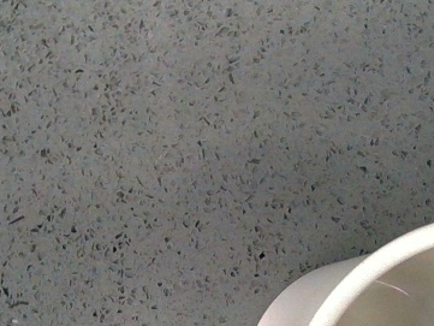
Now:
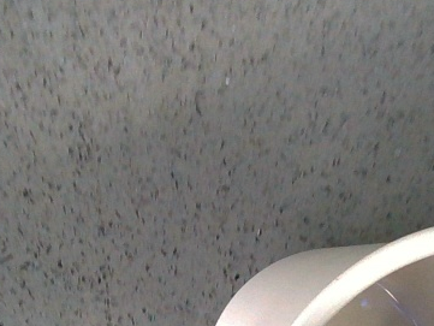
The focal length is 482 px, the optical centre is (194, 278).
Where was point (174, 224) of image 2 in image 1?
[199, 194]
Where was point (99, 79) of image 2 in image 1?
[129, 40]
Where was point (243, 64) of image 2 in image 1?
[281, 33]
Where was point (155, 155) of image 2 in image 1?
[183, 121]
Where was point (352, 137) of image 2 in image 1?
[393, 116]
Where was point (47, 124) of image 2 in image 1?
[71, 82]
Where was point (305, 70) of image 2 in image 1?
[346, 43]
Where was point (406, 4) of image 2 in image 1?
out of view
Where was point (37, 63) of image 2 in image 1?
[66, 19]
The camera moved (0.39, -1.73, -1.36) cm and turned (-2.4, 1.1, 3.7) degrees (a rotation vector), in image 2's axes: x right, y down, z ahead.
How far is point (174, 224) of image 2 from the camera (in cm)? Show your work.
In image 1: (199, 194)
Lens distortion: small
Without the rotation = (199, 194) rotated by (2.4, -1.1, -3.7) degrees = (184, 173)
Parallax in y = 173 − 224 = -51 px
Pixels from centre = 173 − 278 = -105 px
Depth = (focal length × move down − pixels from centre × move ahead) / parallax = (482 × (-1.73) − (-105) × (-1.36)) / (-51) = (-833.86 − 142.8) / (-51) = -976.66 / (-51) = 19.2 cm
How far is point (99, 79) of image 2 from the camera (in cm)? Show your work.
In image 1: (129, 40)
Lens distortion: small
Without the rotation = (129, 40) rotated by (2.4, -1.1, -3.7) degrees = (102, 19)
Parallax in y = 19 − 79 = -60 px
Pixels from centre = 19 − 278 = -259 px
Depth = (focal length × move down − pixels from centre × move ahead) / parallax = (482 × (-1.73) − (-259) × (-1.36)) / (-60) = (-833.86 − 352.24) / (-60) = -1186.1 / (-60) = 19.8 cm
